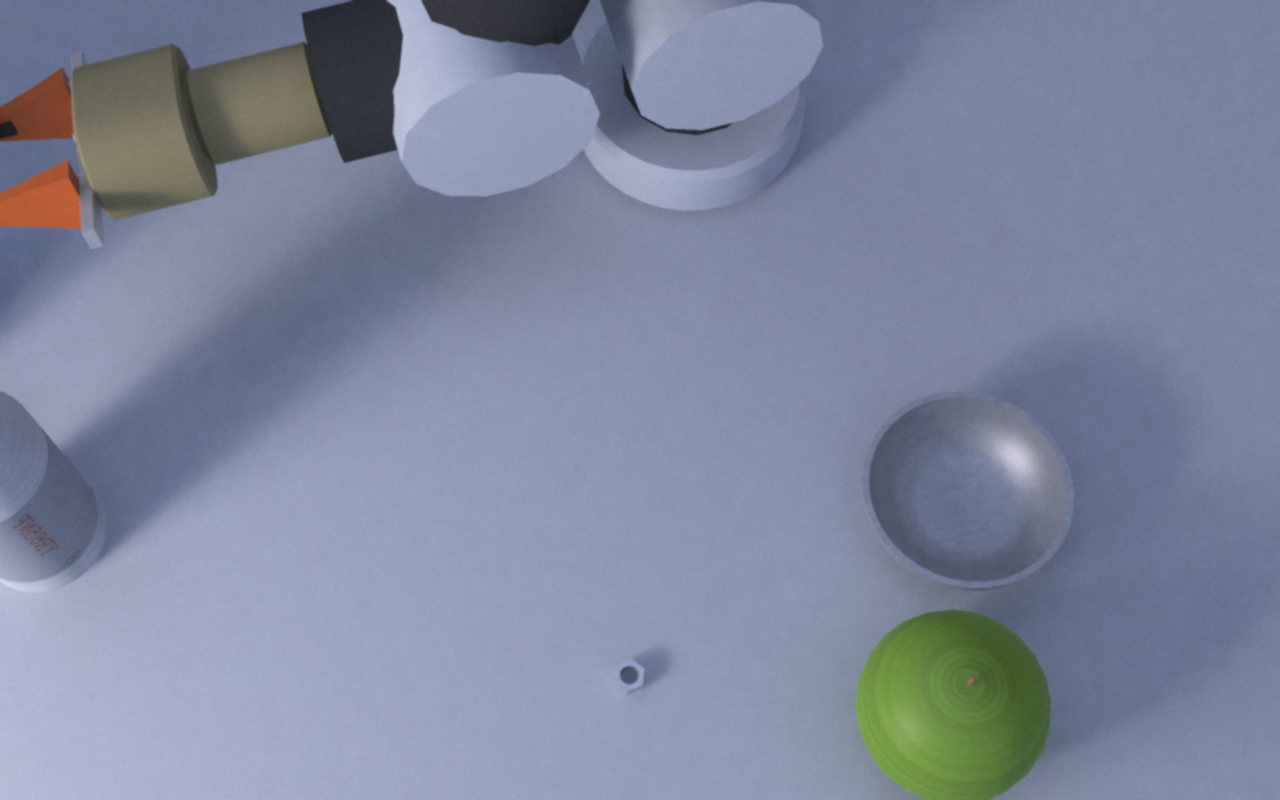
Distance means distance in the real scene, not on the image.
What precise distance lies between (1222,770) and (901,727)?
0.163m

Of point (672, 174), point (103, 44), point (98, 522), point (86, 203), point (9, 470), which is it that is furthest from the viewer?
point (103, 44)

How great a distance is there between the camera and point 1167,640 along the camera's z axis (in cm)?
72.9

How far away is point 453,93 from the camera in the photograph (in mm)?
673

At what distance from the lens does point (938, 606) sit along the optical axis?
0.734 meters

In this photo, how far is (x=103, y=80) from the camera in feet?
2.304

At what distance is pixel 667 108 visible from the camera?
2.434 ft

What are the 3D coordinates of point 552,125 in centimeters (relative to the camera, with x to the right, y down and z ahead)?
(-3.9, -12.2, 71.6)

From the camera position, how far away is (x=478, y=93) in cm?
67.8

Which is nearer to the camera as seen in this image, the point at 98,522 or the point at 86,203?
the point at 86,203

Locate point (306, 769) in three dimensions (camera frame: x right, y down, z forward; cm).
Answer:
(-14.6, 16.1, 70.2)

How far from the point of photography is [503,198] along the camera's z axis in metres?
0.823

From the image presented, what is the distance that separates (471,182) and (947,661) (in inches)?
11.85

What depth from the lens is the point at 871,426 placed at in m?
0.771

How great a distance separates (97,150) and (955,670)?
1.379 feet

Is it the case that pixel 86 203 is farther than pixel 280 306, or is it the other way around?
pixel 280 306

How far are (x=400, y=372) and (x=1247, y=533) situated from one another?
40.9cm
